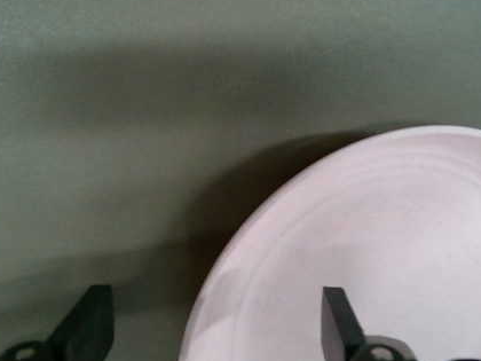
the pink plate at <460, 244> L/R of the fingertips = Right
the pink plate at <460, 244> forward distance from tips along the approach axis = 4.9 cm
